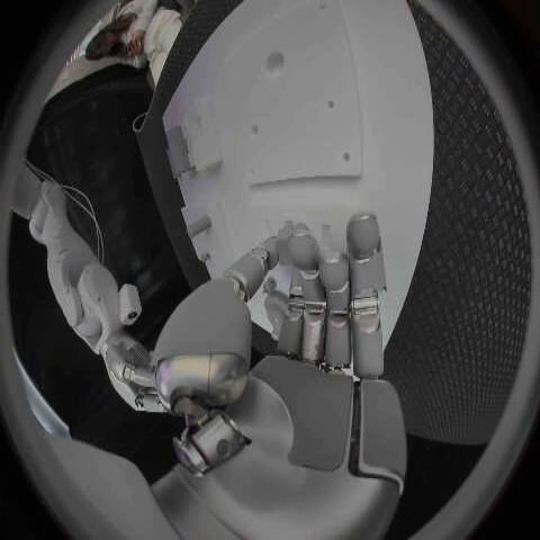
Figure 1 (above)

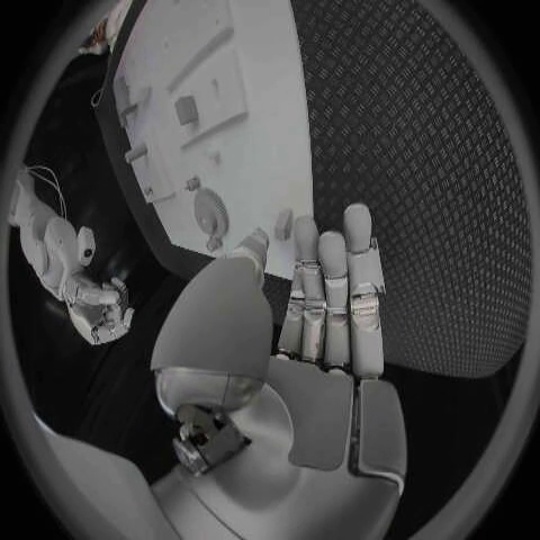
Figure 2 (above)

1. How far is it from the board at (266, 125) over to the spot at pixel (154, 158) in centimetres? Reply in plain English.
They're about 20.6 centimeters apart.
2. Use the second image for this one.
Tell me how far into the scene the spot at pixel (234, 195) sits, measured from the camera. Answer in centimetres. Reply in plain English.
I'd estimate 16.8 centimeters.
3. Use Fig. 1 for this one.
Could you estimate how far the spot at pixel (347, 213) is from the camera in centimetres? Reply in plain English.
10.1 centimeters or so.
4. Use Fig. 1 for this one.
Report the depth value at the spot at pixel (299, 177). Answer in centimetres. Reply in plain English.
It's about 11.1 centimeters away.
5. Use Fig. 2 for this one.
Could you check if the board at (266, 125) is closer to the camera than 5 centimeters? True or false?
false
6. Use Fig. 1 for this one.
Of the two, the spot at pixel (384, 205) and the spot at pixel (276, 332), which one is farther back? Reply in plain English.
The spot at pixel (276, 332) lies farther out.
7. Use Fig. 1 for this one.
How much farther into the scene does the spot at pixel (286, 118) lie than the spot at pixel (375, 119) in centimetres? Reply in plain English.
Depth difference is 2.8 centimeters.
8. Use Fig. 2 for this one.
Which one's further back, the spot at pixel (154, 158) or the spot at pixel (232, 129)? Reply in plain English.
The spot at pixel (154, 158) is more distant.
